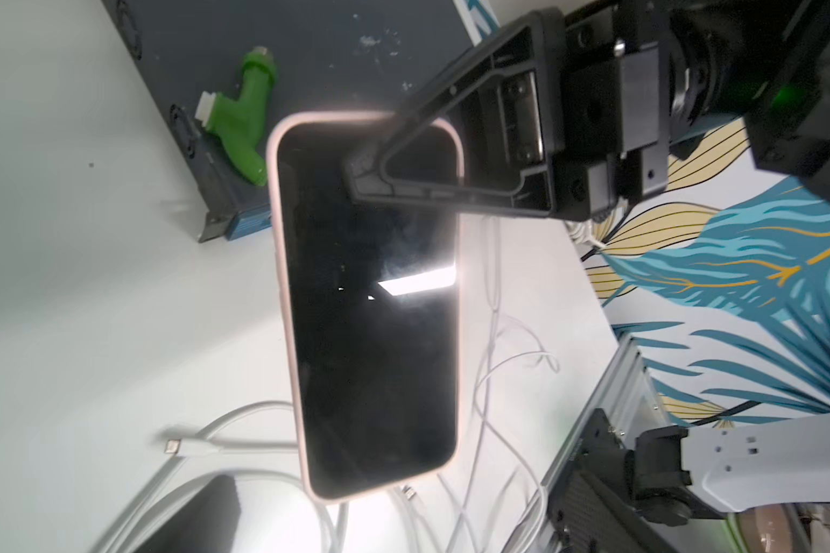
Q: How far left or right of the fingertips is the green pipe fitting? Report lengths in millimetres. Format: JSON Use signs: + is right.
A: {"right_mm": -118}
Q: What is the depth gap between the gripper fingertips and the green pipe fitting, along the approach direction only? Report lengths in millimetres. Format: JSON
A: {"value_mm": 217}
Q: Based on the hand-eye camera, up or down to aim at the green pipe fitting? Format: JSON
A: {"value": "up"}
